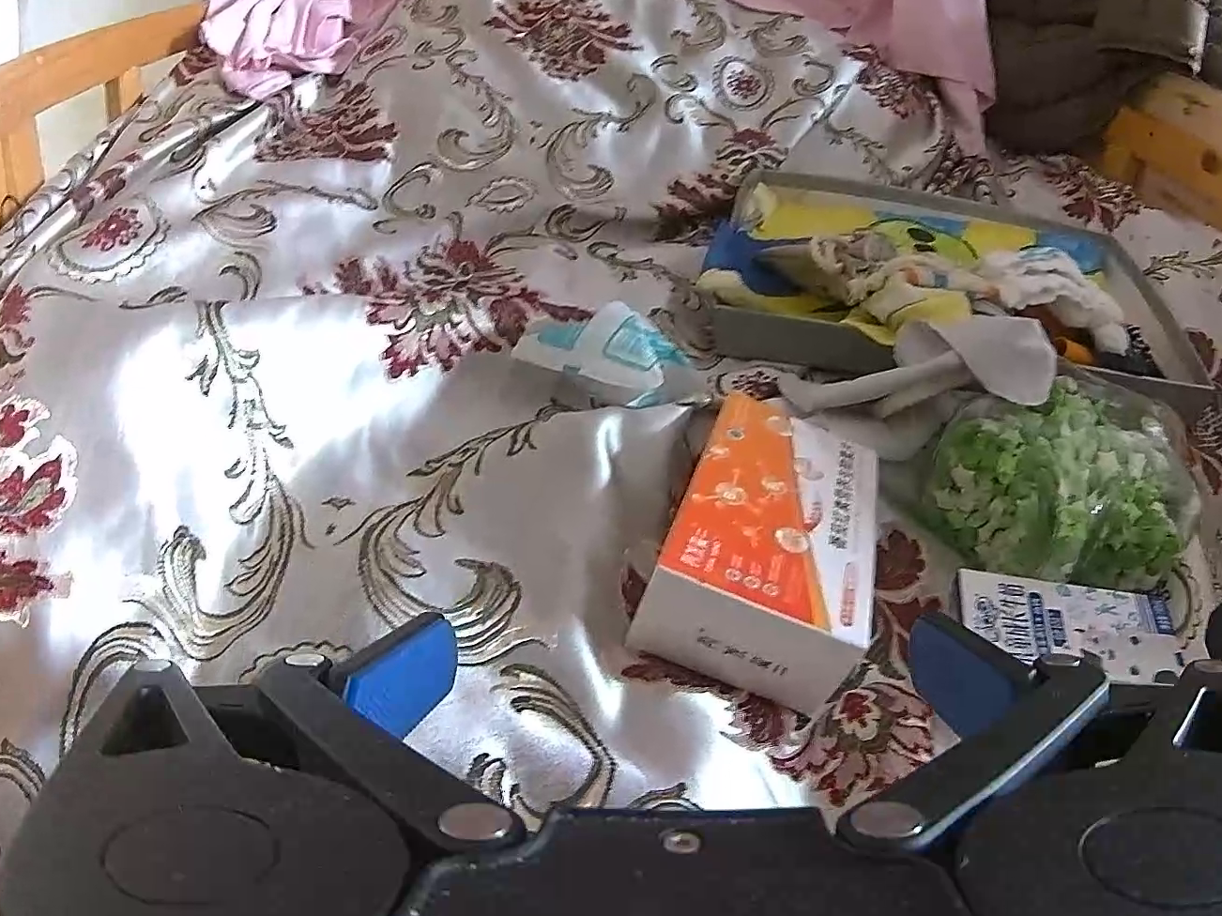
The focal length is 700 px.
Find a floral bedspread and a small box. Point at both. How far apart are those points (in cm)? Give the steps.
Floral bedspread: pixel (234, 415), depth ≈ 24.0 cm
Small box: pixel (760, 588), depth ≈ 23.0 cm
Gap in the image plane ≈ 21.5 cm
Depth gap = 24.0 − 23.0 = 1.0 cm
Distance = √(gap in the image plane² + depth gap²) = √(21.5² + 1.0²) = 21.5 cm
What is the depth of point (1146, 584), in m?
0.29
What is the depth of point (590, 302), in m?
0.44
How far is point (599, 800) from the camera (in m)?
0.19
